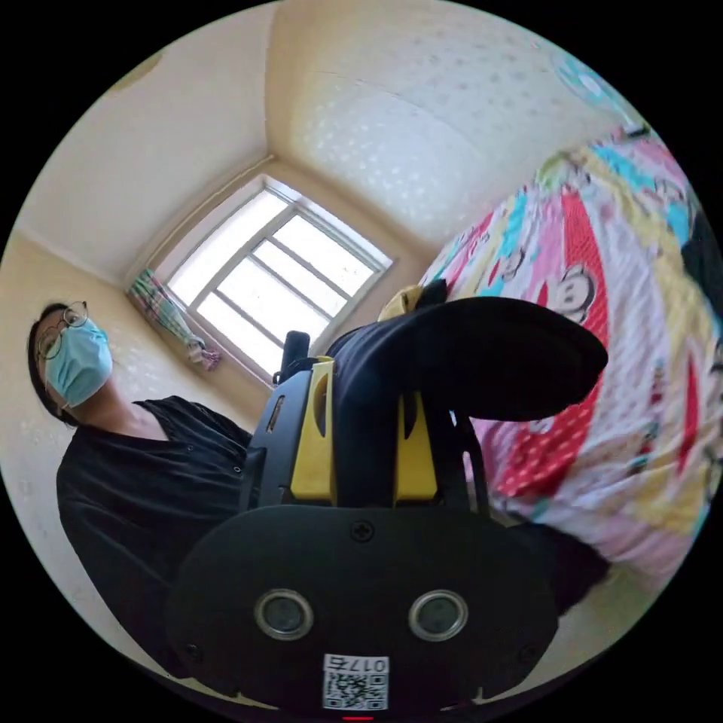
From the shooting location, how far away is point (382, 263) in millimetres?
2081

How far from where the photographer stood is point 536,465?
193mm

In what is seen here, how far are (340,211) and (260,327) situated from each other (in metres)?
1.469

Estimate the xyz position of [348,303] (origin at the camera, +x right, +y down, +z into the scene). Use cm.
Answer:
(-13.9, -63.3, 201.1)

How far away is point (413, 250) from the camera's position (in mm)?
2010

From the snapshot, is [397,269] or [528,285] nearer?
[528,285]

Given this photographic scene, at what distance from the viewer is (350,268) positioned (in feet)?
6.911

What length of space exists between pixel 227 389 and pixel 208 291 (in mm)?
1060

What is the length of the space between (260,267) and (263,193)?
42.28 inches

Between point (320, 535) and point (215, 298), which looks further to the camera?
point (215, 298)

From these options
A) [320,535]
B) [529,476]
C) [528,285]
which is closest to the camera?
[320,535]

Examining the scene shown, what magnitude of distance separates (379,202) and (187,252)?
213.2cm

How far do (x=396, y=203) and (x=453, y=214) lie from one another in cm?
56.4

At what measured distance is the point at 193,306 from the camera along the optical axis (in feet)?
5.617

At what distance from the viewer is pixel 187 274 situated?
170.1cm

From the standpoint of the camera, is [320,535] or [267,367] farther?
[267,367]

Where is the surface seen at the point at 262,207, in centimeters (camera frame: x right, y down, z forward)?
(-116.1, -186.6, 187.3)

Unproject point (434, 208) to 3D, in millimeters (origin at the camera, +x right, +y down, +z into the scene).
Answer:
(604, -1342, 1427)

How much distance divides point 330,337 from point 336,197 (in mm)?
1554

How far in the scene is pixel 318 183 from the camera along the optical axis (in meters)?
1.802

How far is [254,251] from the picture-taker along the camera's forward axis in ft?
6.182

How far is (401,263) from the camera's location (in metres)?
1.996

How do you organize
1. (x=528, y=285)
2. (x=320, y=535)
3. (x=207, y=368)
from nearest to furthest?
(x=320, y=535), (x=528, y=285), (x=207, y=368)
